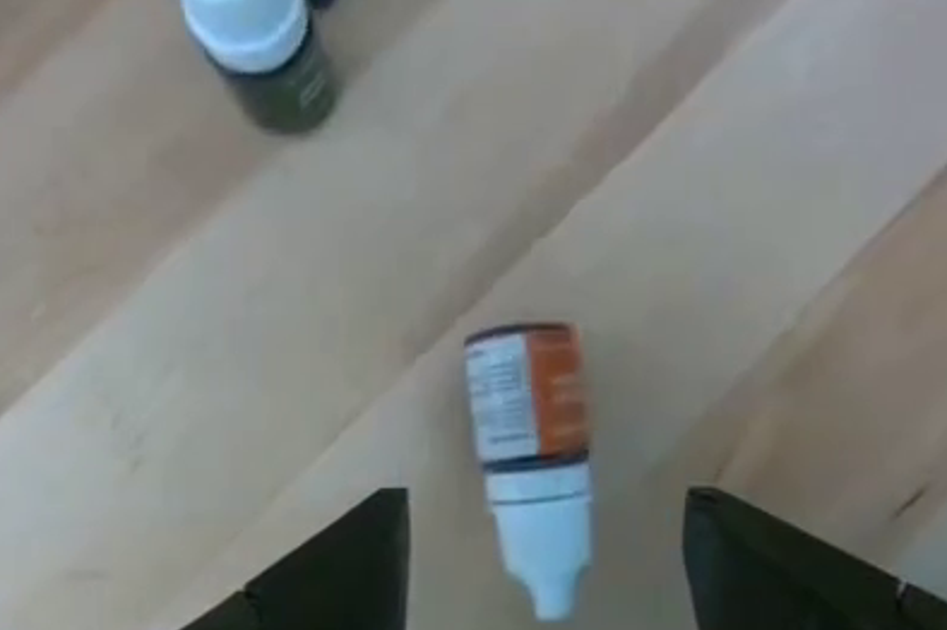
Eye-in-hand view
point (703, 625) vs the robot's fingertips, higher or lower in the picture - lower
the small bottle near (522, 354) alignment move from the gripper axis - left by 0.2 inches, then up by 0.8 inches
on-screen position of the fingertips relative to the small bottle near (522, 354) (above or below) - below
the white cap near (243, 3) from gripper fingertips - 3.3 inches
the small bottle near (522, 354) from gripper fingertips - 1.1 inches
